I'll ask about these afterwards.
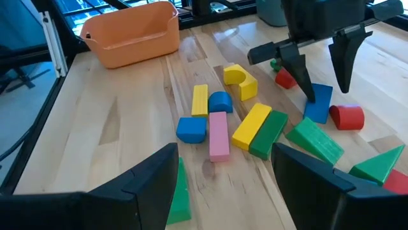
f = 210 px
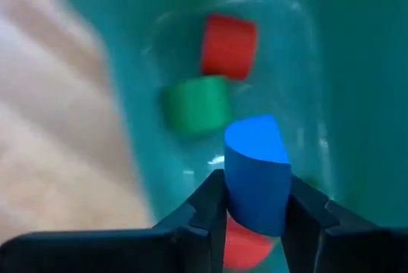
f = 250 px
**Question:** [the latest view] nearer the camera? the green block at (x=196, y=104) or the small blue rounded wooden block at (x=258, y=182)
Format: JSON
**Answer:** {"result": "small blue rounded wooden block"}

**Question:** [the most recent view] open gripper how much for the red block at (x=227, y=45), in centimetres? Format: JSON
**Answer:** {"result_cm": 3.3}

